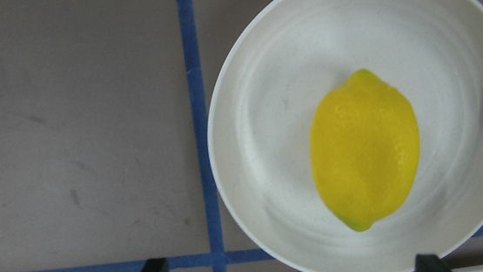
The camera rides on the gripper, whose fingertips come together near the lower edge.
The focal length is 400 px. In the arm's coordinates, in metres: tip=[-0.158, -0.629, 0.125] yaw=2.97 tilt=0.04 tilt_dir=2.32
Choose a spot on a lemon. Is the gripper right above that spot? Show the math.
Lemon: at (365, 136)
Where the gripper would land: (272, 181)
Error right in the picture ≈ 0.046 m
Error up in the picture ≈ 0.040 m
Picture right, in the arm's axes = (cos(yaw), sin(yaw)) = (cos(2.97), sin(2.97)) = (-0.985, 0.171)
Picture up, in the arm's axes = (-sin(yaw), cos(yaw)) = (-0.171, -0.985)
Move = error right × picture right + error up × picture up = 0.046 × (-0.985, 0.171) + 0.040 × (-0.171, -0.985) = (-0.052, -0.032) m
Goal = tip + move = (-0.158, -0.629) + (-0.052, -0.032) = (-0.210, -0.661) m
Distance to move = √((-0.052)² + (-0.032)²) = 0.061 m
Lined up (within 0.02 m)? 0.061 ≥ 0.02, so no
